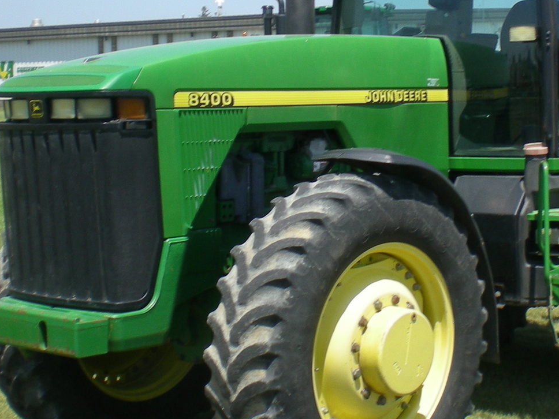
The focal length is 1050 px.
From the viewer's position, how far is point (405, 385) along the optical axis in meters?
3.73

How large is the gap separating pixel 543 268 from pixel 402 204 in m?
1.00

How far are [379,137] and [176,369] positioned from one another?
131 centimetres

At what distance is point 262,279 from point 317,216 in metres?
0.28

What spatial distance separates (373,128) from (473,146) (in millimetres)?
634

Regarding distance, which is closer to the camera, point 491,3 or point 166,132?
point 166,132

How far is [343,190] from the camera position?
362 centimetres

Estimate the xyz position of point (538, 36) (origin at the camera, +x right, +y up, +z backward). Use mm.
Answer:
(1156, 772, -4587)

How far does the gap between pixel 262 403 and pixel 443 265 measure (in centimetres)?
95

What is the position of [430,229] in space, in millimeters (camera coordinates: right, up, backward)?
(556, -77, -3857)

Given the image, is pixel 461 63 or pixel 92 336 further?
pixel 461 63

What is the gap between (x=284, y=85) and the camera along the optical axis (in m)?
4.05

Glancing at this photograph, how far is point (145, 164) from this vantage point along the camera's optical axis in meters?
3.74

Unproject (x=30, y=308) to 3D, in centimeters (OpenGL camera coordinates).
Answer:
(-86, -34, -379)

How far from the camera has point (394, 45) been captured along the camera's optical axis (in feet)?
14.6

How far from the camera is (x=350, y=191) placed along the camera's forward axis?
3624 mm

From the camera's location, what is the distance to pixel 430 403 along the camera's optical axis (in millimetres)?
3947

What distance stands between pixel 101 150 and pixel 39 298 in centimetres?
66

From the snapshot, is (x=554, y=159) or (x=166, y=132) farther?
(x=554, y=159)

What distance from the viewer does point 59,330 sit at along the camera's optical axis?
357 cm

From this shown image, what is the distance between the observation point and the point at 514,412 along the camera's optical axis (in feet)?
15.2
